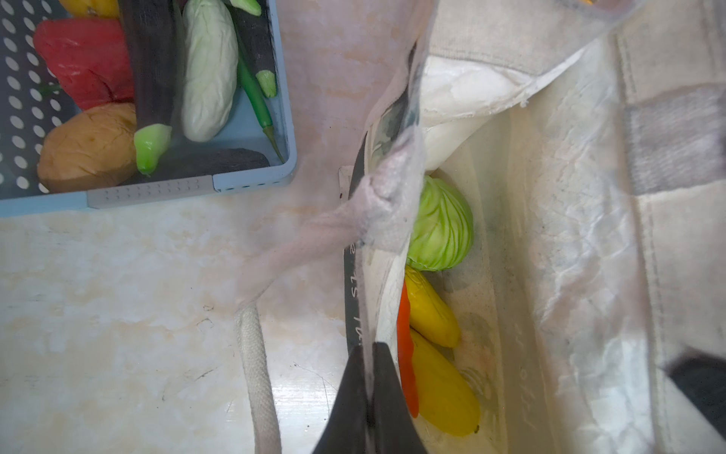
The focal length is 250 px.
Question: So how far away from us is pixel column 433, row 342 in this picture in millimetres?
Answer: 227 mm

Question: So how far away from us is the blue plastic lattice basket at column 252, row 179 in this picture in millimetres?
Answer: 200 mm

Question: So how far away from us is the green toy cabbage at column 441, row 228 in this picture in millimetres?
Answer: 198 mm

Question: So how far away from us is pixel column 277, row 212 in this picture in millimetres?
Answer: 282 mm

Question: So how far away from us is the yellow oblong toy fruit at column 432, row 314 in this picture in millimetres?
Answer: 217 mm

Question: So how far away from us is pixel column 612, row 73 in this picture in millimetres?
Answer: 112 mm

